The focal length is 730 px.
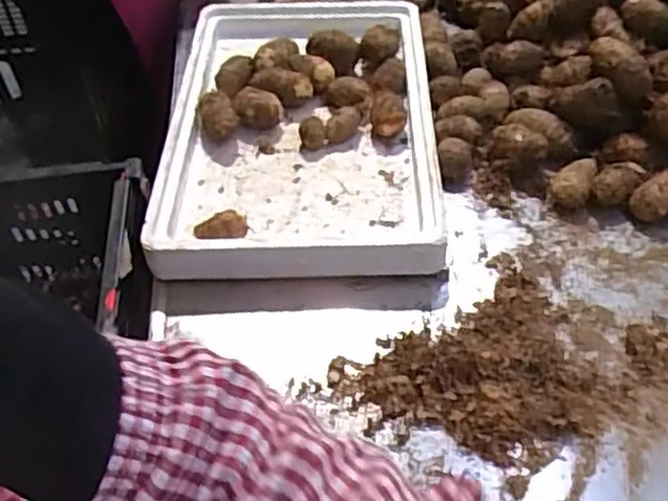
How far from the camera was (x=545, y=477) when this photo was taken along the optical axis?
593mm

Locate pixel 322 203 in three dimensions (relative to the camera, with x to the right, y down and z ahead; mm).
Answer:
(-13, -51, 795)

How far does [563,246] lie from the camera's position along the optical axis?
0.763 m

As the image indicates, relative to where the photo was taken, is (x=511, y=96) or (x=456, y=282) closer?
(x=456, y=282)

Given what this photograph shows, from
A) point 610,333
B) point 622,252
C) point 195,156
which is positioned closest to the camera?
point 610,333

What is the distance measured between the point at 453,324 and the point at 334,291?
122 mm

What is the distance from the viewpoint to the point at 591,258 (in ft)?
2.453

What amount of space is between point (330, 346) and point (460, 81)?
1.314ft

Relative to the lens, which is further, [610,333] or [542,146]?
[542,146]

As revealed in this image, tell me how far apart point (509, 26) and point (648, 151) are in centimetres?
25.7

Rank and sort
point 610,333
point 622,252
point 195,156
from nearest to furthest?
point 610,333, point 622,252, point 195,156

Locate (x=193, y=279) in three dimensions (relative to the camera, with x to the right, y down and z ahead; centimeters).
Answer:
(-14.3, 2.9, 74.4)

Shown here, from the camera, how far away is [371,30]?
1.005m

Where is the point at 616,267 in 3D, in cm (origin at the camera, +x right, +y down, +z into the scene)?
(28.4, 1.7, 73.7)

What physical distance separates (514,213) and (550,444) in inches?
10.93

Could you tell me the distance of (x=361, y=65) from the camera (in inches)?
37.52

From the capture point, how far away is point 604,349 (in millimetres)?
669

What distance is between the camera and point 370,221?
77.1cm

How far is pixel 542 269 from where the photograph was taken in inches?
29.03

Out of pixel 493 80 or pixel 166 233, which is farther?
pixel 493 80

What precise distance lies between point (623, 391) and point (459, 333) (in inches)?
5.87

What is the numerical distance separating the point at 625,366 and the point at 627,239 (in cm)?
16.5

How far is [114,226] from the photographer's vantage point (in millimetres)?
749
